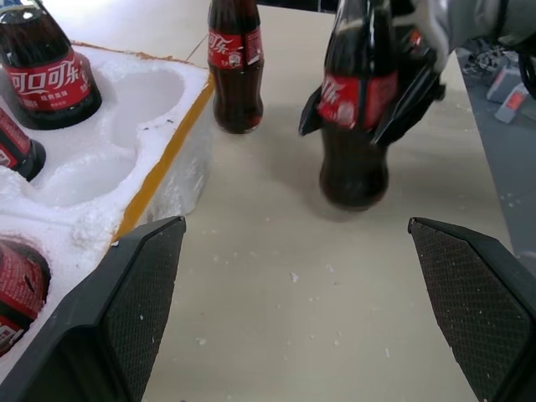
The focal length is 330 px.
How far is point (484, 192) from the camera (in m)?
0.319
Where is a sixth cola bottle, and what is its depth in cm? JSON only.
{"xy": [235, 43], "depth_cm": 29.4}
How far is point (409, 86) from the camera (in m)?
0.216
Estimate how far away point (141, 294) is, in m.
0.070
